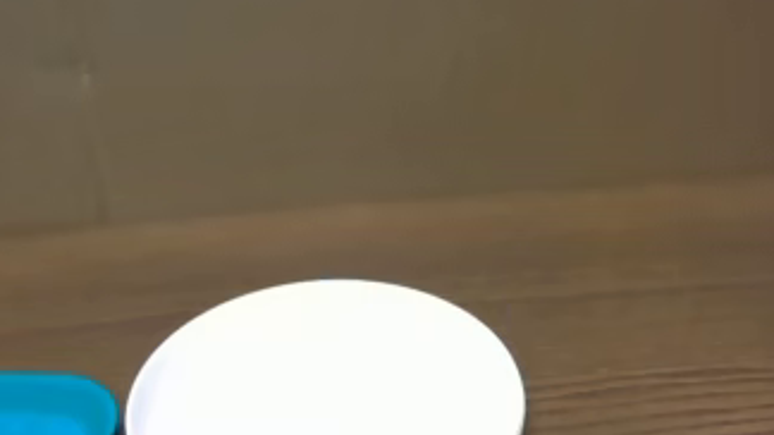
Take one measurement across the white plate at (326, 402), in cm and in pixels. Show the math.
True span ≈ 18.2 cm
Opposite edges: (127, 415), (524, 415)
Apparent span = 524 - 127 = 397 px
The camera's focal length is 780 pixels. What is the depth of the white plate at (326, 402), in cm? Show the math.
Depth = focal length * true span / apparent span = 780 * 18.2 / 397 = 35.8 cm
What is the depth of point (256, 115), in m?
0.611
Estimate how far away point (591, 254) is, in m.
0.524
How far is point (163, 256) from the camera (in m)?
0.576
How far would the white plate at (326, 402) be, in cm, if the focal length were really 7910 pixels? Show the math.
Depth = focal length * true span / apparent span = 7910 * 18.2 / 397 = 362.6 cm
